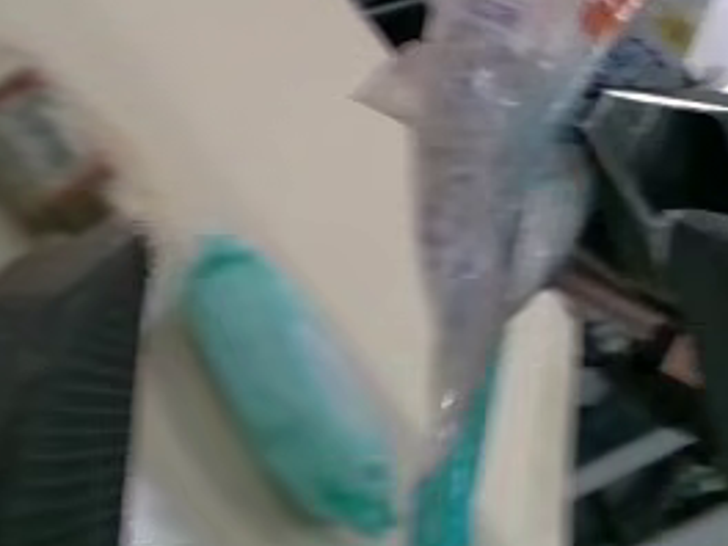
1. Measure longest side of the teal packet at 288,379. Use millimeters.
101 mm.
